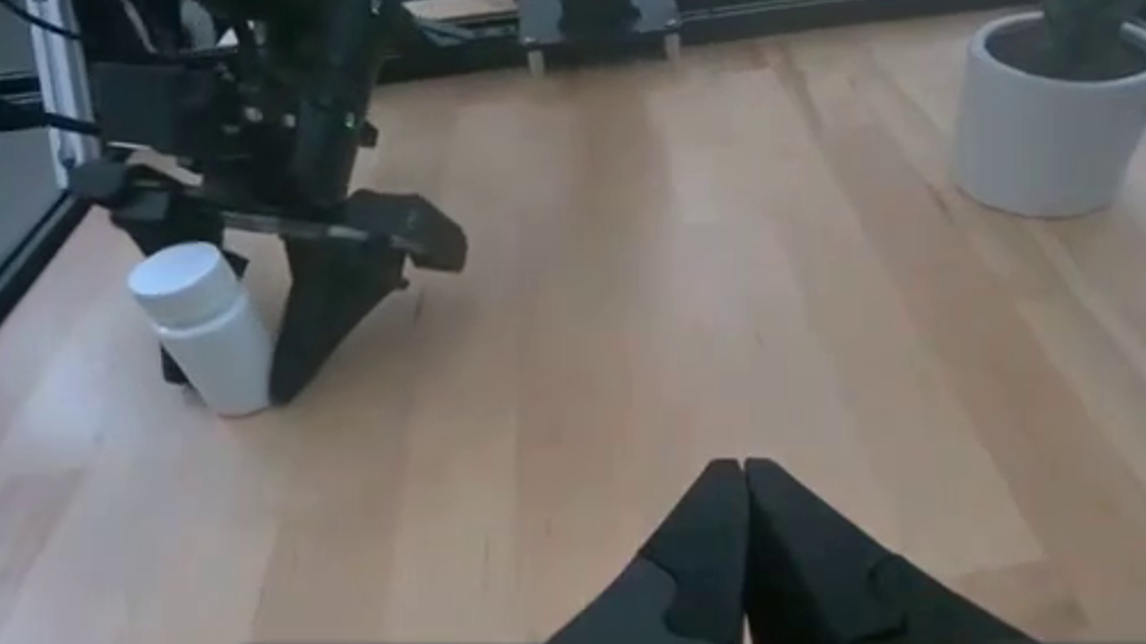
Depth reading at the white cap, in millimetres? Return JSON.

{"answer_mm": 294}

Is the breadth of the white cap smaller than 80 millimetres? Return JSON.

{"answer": true}

